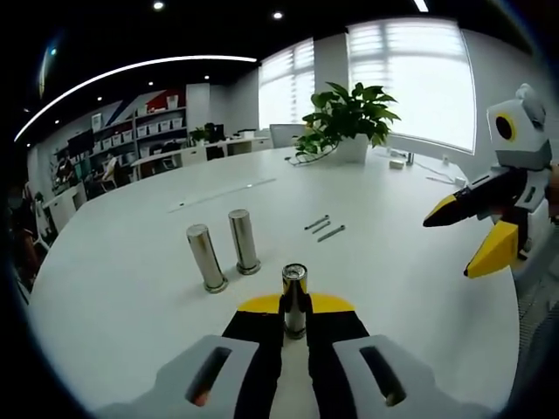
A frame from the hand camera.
Q: camera to pixel (362, 137) distance pls
(in metres) Round it. Just the number.
A: 0.64
Q: Tell me if pixel (182, 108) is farther away than pixel (431, 231).
A: Yes.
Q: distance pixel (182, 108) and pixel (403, 218)
(in metres) Round it. Just the number.
A: 5.74
Q: Need to know if pixel (321, 291) is further from the camera than pixel (173, 206).
A: No.
